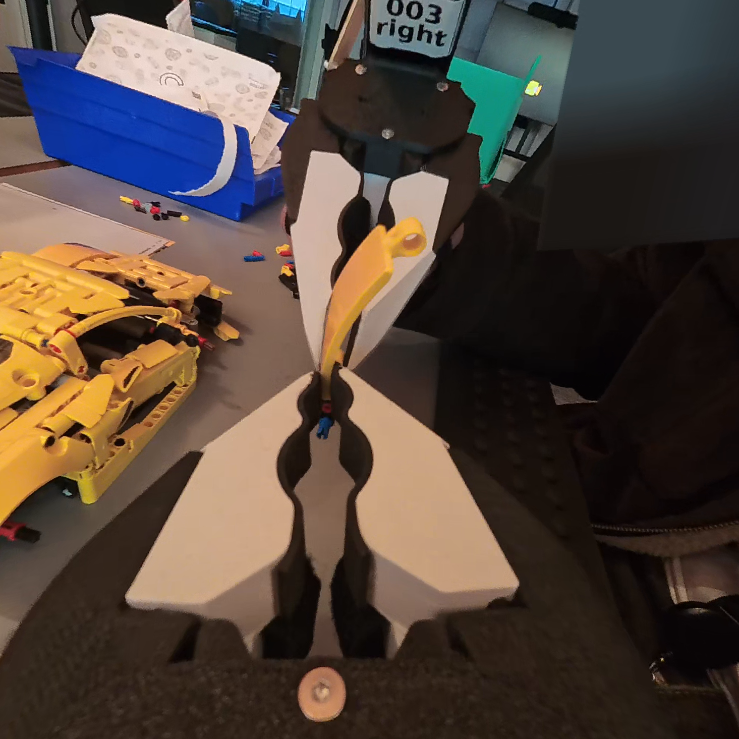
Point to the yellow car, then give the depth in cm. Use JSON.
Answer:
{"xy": [5, 373], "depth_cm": 14.7}

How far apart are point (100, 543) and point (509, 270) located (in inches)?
12.38

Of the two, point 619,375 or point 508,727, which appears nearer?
point 508,727

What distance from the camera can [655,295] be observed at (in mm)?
346

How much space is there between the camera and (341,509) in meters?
0.218

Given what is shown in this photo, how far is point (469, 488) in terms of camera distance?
3.36 inches

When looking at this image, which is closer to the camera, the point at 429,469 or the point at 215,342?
the point at 429,469

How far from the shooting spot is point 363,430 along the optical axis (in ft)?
0.334

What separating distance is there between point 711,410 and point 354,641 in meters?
0.237

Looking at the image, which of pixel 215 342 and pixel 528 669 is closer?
pixel 528 669

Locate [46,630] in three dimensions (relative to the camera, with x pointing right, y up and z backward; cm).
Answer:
(-4.7, -3.8, -5.2)

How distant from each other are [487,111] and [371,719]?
4.808 ft

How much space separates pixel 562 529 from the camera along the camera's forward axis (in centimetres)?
23.0

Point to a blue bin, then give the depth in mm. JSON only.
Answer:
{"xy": [141, 137], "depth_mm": 476}

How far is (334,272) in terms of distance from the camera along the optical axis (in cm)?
17.4

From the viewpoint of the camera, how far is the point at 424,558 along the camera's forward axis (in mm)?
69

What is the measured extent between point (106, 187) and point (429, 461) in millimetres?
562

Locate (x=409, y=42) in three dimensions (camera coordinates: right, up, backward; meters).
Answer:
(0.017, 0.150, -0.209)

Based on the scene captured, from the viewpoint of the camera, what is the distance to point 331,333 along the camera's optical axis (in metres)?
0.130
